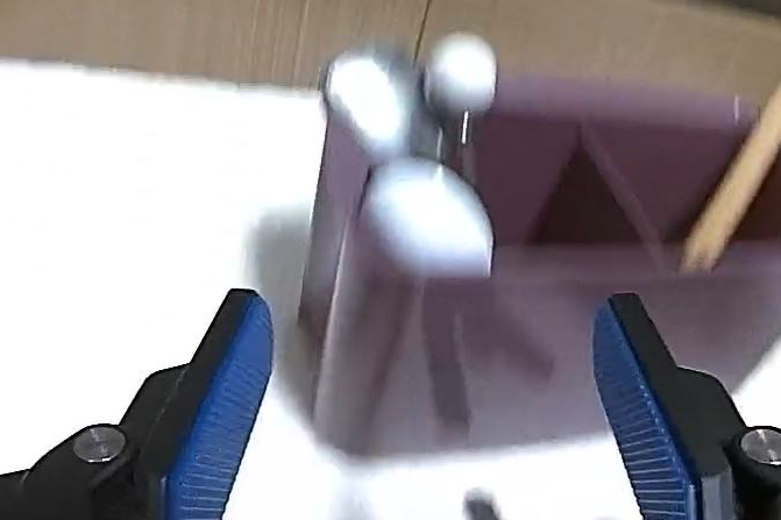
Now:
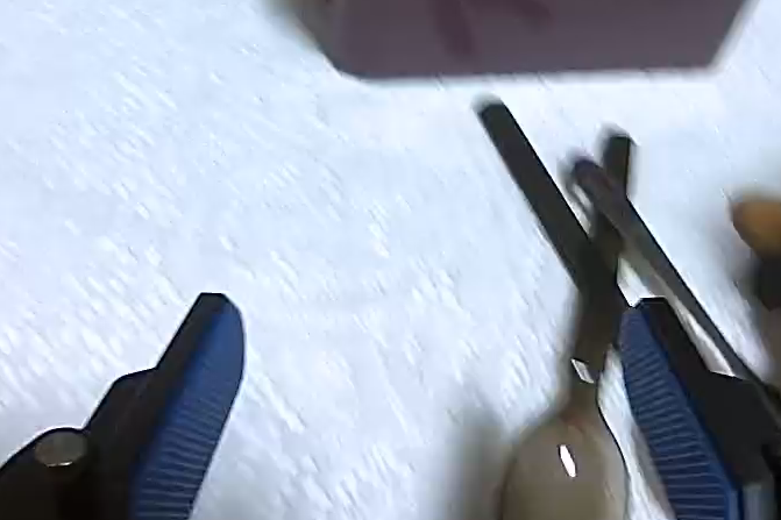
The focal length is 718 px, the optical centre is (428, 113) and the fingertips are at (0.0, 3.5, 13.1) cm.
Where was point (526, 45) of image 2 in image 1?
[527, 409]
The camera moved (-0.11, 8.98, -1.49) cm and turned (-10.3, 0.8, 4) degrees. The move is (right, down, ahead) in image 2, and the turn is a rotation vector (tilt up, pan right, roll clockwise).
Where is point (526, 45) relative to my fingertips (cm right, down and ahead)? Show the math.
Same point in image 1: (527, 409)
Lens distortion: too large to triangulate
Depth by eye ≈ 26.2 cm
Right of the camera = (x - centre x) × depth / focal length = (526 - 428) × 26.2 / 718 = 3.6 cm
Down from the camera = (y - centre y) × depth / focal length = (45 - 113) × 26.2 / 718 = -2.5 cm
Offset = (right, down, depth) - fingertips = (3.6, -2.5, 26.2) - (0.0, 3.5, 13.1) = (3.6, -6.0, 13.1) cm
Between the fingers? no
